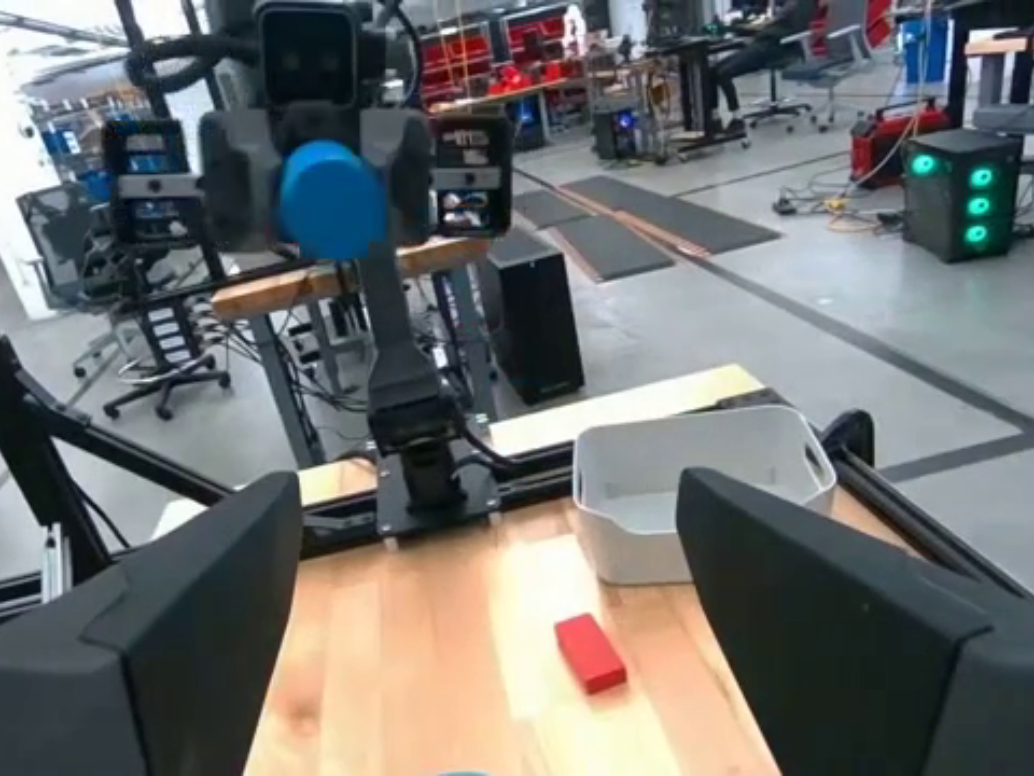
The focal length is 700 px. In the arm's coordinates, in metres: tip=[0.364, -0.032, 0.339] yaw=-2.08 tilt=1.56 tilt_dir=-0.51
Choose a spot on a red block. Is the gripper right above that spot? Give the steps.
Red block: at (582, 643)
Spot straight below the gripper: below the image
Offset right in the image ≈ 0.027 m
Offset up in the image ≈ 0.307 m
Image right, in the arm's axes = (cos(yaw), sin(yaw)) = (cos(-2.08), sin(-2.08)) = (-0.487, -0.873)
Image up, in the arm's axes = (-sin(yaw), cos(yaw)) = (0.873, -0.487)
Move = offset right · image right + offset up · image up = 0.027 · (-0.487, -0.873) + 0.307 · (0.873, -0.487) = (0.255, -0.173) m
Target = tip + move = (0.364, -0.032) + (0.255, -0.173) = (0.619, -0.205) m
Distance to move = √(0.255² + (-0.173)²) = 0.308 m
Lined up (within 0.02 m)? 0.308 ≥ 0.02, so no
